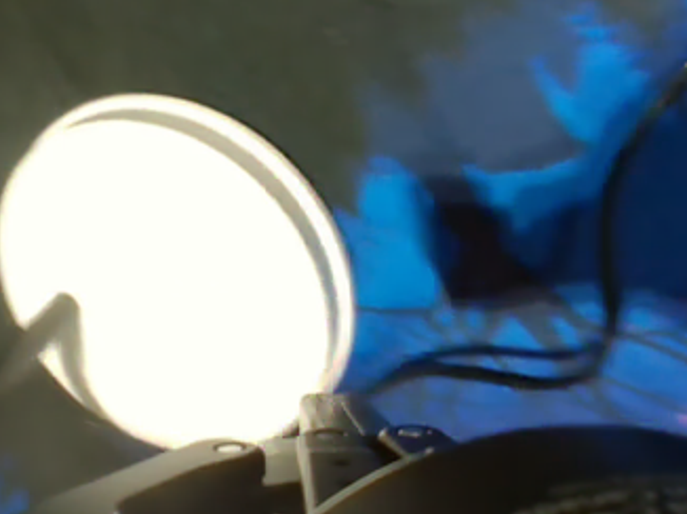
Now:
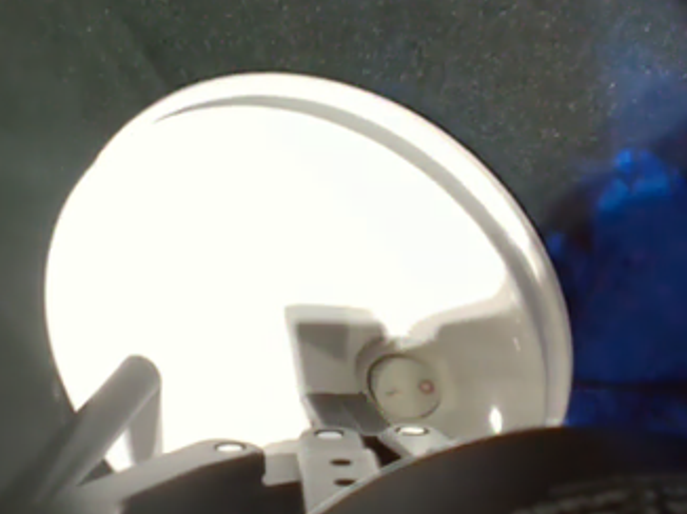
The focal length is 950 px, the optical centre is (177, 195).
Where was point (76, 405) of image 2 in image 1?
[22, 327]
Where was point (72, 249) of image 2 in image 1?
[12, 214]
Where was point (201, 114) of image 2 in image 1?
[96, 122]
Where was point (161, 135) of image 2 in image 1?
[70, 136]
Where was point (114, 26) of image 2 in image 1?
[40, 51]
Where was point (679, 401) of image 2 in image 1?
[422, 321]
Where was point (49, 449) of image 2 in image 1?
out of view
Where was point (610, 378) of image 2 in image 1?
[378, 305]
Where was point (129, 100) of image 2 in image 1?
[53, 105]
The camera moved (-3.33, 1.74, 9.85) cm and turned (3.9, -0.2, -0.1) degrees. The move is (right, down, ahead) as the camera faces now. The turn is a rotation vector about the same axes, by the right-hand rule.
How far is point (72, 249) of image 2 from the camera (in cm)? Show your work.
Match in image 1: (12, 214)
Lens distortion: small
Without the rotation = (12, 214) rotated by (-3.9, 0.2, 0.1) degrees = (15, 279)
Disparity in x = 15 - 72 = -57 px
Pixels from centre = 15 - 177 = -162 px
Depth = (focal length × move right - pixels from centre × move ahead) / disparity = (950 × (-3.33) - (-162) × 9.85) / (-57) = (-3163.5 - (-1595.7)) / (-57) = -1567.8 / (-57) = 27.5 cm
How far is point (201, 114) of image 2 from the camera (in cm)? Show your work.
Match in image 1: (96, 122)
Lens distortion: small
Without the rotation = (96, 122) rotated by (-3.9, 0.2, 0.1) degrees = (100, 187)
Disparity in x = 100 - 201 = -101 px
Pixels from centre = 100 - 177 = -77 px
Depth = (focal length × move right - pixels from centre × move ahead) / disparity = (950 × (-3.33) - (-77) × 9.85) / (-101) = (-3163.5 - (-758.45)) / (-101) = -2405.05 / (-101) = 23.8 cm
